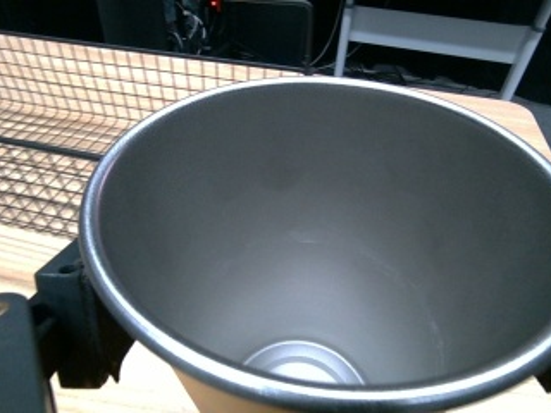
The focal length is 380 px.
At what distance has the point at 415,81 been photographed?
1.916 m

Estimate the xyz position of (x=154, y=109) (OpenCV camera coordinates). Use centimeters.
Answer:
(-12.1, -9.7, 37.5)

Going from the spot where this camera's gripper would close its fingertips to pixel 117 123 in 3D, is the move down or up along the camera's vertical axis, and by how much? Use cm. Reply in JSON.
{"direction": "up", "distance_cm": 8.5}

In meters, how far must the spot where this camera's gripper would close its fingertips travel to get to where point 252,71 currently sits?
0.373

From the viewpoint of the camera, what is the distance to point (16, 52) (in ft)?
1.559

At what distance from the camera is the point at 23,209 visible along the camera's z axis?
26.5cm

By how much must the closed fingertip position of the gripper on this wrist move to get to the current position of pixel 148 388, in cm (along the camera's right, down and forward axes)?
(-7.0, 8.1, 6.7)

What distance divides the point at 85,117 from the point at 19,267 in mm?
180

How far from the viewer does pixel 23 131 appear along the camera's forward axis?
339mm

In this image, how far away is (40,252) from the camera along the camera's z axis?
23.8cm

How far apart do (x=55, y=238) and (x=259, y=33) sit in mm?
1727

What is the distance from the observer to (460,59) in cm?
187.9

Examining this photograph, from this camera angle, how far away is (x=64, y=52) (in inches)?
18.94

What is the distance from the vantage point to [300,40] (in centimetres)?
154.1

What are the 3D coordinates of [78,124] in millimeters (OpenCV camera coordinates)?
(-184, -77, 350)

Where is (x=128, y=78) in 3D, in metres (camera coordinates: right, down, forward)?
(-0.168, -0.146, 0.427)

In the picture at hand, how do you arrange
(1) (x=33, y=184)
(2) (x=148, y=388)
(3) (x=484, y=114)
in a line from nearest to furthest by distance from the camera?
(2) (x=148, y=388) < (1) (x=33, y=184) < (3) (x=484, y=114)

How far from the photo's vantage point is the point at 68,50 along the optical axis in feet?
1.589

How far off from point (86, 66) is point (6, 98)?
10.3 cm

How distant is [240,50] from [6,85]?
1.719m

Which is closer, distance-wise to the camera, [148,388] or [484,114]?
[148,388]

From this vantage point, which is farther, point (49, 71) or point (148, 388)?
point (49, 71)

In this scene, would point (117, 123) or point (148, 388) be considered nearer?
point (148, 388)

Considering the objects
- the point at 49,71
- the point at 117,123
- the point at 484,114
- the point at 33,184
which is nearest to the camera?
the point at 33,184

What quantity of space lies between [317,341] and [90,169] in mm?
244

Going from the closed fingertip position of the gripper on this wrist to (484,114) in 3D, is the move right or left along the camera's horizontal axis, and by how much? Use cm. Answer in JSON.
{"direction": "right", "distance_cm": 20.7}

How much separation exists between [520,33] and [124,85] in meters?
1.663
